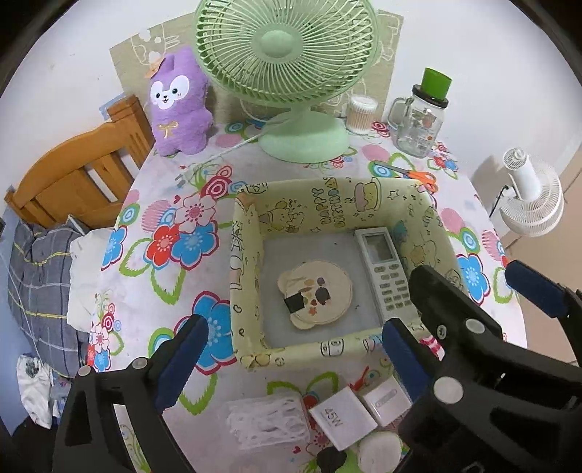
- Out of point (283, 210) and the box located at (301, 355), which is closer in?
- The box located at (301, 355).
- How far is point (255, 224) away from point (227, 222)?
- Approximately 9.4cm.
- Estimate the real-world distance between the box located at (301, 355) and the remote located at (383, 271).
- Approximately 14.5cm.
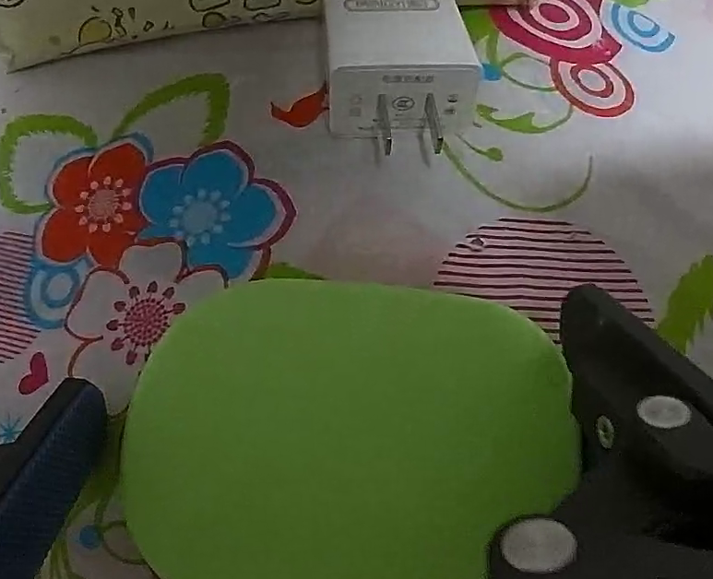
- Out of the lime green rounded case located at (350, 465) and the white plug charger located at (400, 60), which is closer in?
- The lime green rounded case.
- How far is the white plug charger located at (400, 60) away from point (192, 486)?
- Approximately 10.6cm.
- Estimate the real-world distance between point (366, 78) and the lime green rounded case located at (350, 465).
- Approximately 8.9cm.
